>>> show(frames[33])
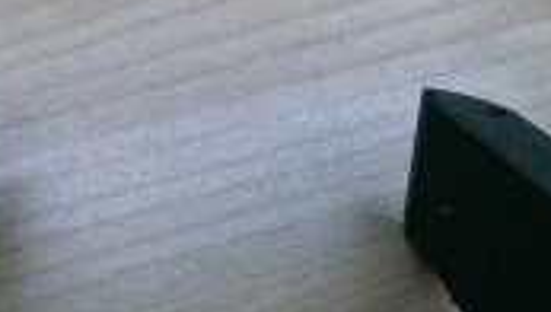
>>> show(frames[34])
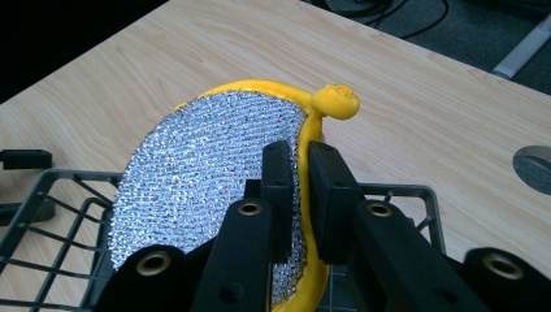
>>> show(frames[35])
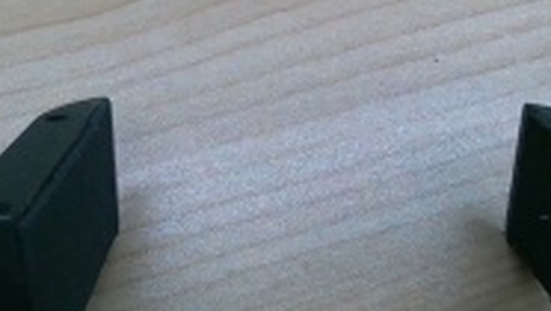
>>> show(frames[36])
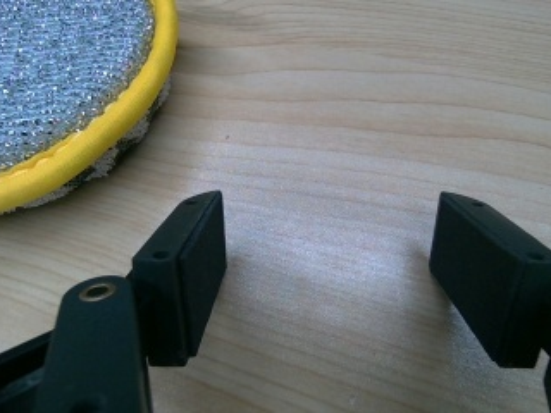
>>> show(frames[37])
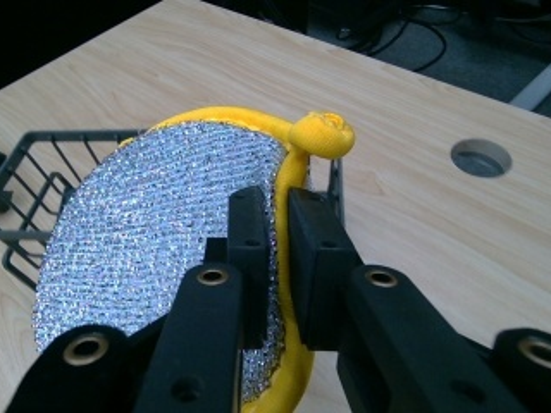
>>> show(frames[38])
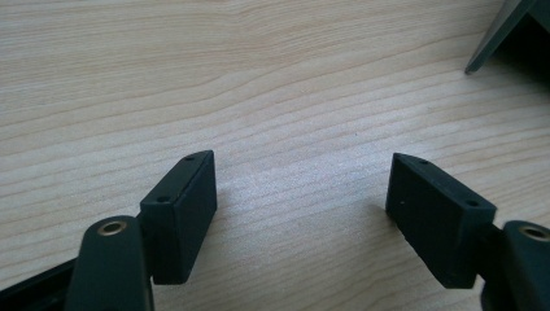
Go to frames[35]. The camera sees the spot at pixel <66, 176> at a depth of 7 cm.
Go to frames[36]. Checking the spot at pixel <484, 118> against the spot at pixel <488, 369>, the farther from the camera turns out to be the spot at pixel <484, 118>.
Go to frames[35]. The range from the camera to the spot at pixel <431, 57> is 13 cm.
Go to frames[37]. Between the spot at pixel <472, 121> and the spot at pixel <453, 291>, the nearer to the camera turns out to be the spot at pixel <453, 291>.
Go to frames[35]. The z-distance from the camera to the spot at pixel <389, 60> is 13 cm.
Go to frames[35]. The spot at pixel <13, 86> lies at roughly 12 cm from the camera.
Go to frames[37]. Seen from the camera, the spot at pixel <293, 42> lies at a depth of 50 cm.
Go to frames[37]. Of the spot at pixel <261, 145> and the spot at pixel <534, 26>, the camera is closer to the spot at pixel <261, 145>.
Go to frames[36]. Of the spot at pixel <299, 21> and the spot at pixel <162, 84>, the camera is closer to the spot at pixel <162, 84>.
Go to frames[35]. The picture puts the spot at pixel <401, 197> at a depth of 11 cm.
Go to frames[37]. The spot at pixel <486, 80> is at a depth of 147 cm.
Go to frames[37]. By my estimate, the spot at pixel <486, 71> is 150 cm from the camera.
